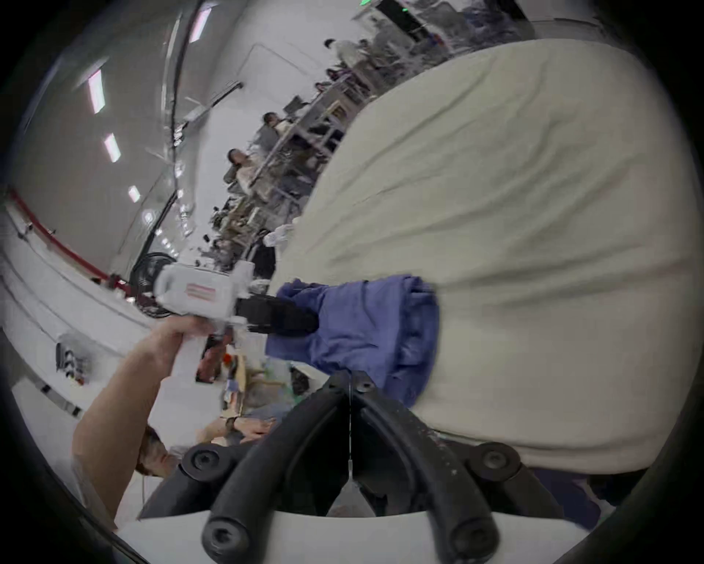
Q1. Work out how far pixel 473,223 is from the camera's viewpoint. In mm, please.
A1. 260 millimetres

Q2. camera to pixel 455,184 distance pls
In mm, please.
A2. 309 millimetres

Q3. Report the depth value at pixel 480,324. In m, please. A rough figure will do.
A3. 0.21 metres

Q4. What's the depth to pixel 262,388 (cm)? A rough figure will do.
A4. 124 centimetres

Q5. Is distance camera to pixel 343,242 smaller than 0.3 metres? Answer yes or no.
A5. no

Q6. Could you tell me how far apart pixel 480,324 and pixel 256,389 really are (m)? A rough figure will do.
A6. 1.42 metres

